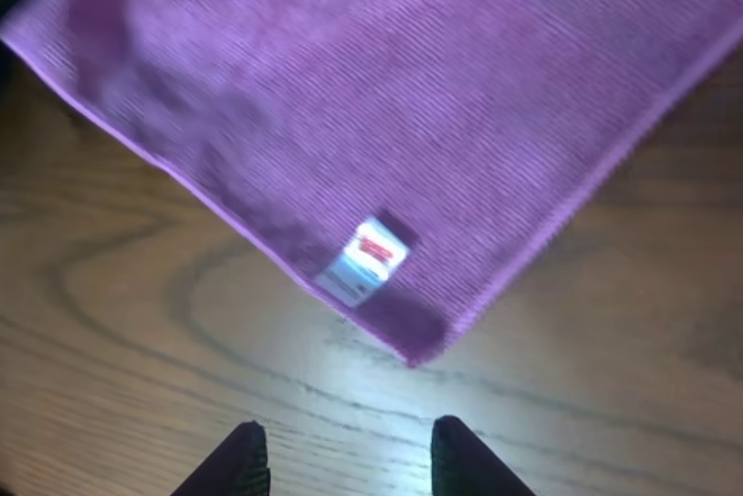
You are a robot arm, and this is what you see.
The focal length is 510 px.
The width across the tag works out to 2 cm.
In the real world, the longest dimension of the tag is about 3 cm.
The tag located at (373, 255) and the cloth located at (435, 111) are 6 cm apart.
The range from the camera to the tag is 21 cm.
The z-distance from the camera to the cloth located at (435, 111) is 19 cm.
